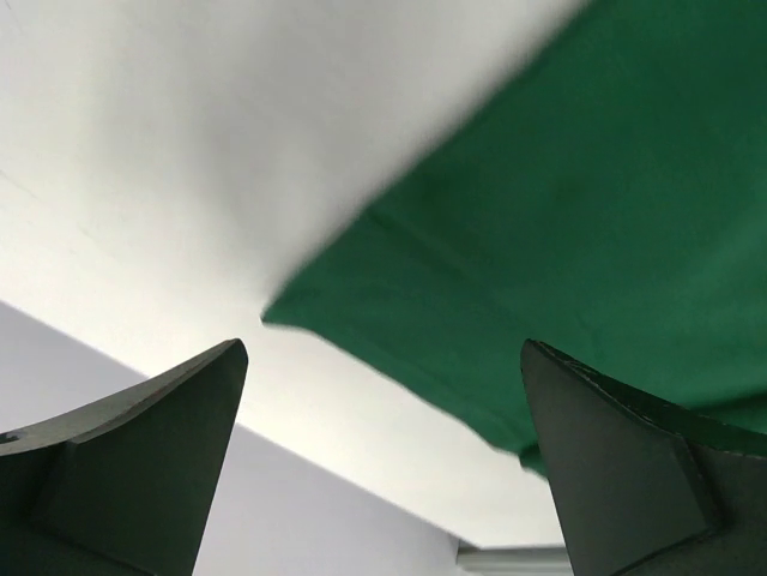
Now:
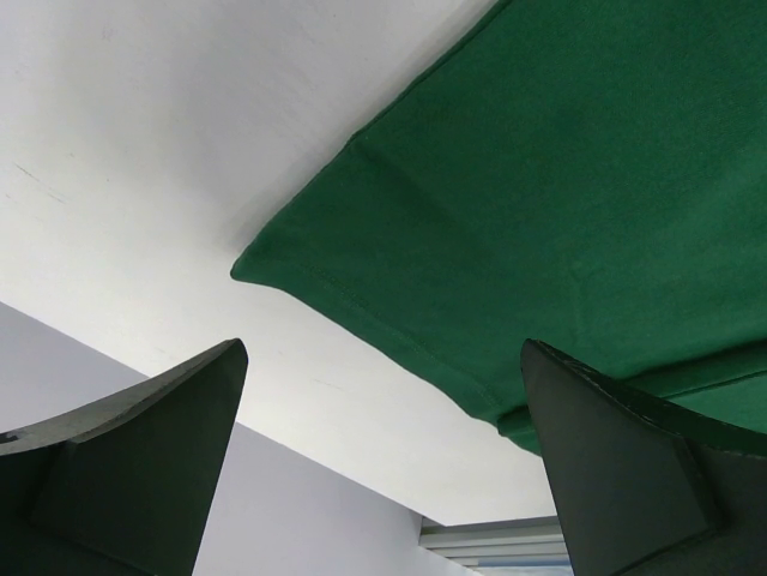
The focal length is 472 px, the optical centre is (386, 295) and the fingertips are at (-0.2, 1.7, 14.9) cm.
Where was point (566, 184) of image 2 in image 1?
[569, 245]
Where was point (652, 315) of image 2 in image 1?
[666, 364]
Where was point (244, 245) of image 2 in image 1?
[272, 294]
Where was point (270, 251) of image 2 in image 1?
[296, 299]
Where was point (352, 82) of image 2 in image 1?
[364, 160]
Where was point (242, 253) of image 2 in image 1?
[271, 301]
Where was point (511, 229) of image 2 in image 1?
[520, 284]
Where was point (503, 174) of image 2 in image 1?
[509, 236]
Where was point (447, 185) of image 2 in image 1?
[457, 246]
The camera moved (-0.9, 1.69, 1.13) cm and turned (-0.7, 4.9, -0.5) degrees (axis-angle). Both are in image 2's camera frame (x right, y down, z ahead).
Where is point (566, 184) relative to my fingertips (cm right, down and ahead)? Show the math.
In image 1: (569, 245)
Lens distortion: small
Corrected for the turn = (569, 245) rotated by (0.7, -4.9, 0.5) degrees = (525, 242)
Shift in y = 242 − 184 = 58 px
Pixels from centre = 242 − 295 = -53 px
Depth = (focal length × move down − pixels from centre × move ahead) ÷ shift = (472 × 1.69 − (-53) × 1.13) ÷ 58 = (797.68 − (-59.89)) ÷ 58 = 857.57 ÷ 58 = 14.8 cm
Right of the camera = (x − centre x) × depth ÷ focal length = (566 − 386) × 14.8 ÷ 472 = 5.6 cm
Down from the camera = (y − centre y) × depth ÷ focal length = (184 − 295) × 14.8 ÷ 472 = -3.5 cm
Offset = (right, down, depth) − fingertips = (5.6, -3.5, 14.8) − (-0.2, 1.7, 14.9) = (5.8, -5.2, -0.1) cm
Between the fingers? no
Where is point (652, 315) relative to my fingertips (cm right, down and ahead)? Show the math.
In image 1: (666, 364)
Lens distortion: small
Corrected for the turn = (666, 364) rotated by (0.7, -4.9, 0.5) degrees = (613, 357)
Shift in y = 357 − 315 = 42 px
Pixels from centre = 357 − 295 = 62 px
Depth = (focal length × move down − pixels from centre × move ahead) ÷ shift = (472 × 1.69 − 62 × 1.13) ÷ 42 = (797.68 − 70.06) ÷ 42 = 727.62 ÷ 42 = 17.3 cm
Right of the camera ≈ 9.9 cm
Down from the camera ≈ 0.7 cm
Offset = (right, down, depth) − fingertips = (9.9, 0.7, 17.3) − (-0.2, 1.7, 14.9) = (10.1, -1.0, 2.4) cm
Between the fingers? no
